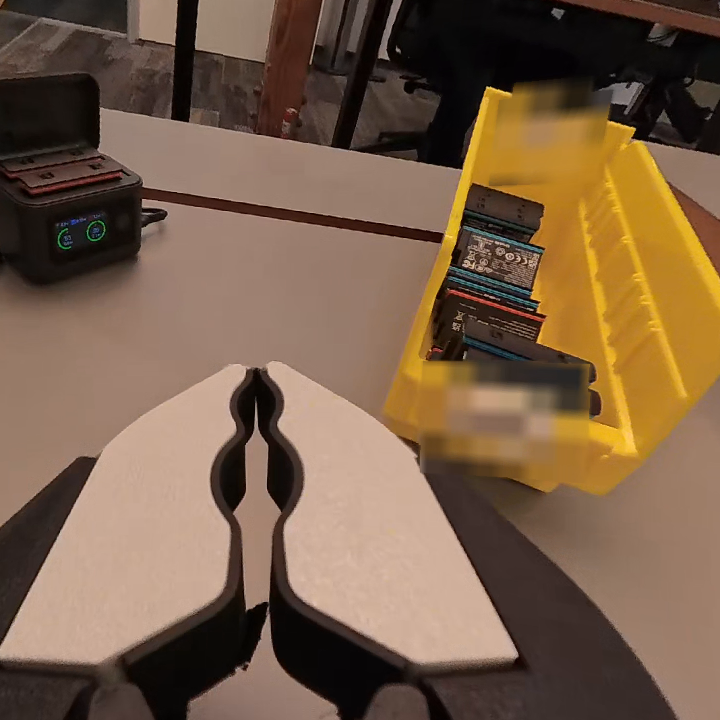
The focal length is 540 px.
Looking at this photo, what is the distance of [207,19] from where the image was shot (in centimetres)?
347.1

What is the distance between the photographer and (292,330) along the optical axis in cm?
31.7

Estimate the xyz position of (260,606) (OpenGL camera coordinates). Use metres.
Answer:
(-0.037, -0.089, -0.183)

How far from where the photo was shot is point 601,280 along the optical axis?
34.7cm

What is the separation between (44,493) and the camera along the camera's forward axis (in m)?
0.078

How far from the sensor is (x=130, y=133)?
471 millimetres

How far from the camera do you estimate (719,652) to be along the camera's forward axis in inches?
9.26

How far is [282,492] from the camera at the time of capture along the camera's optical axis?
0.101 m

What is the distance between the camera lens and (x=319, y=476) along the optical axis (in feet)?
0.297

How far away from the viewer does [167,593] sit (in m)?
0.065

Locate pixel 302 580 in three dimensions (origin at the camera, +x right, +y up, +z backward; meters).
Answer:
(-0.008, -0.030, -0.071)
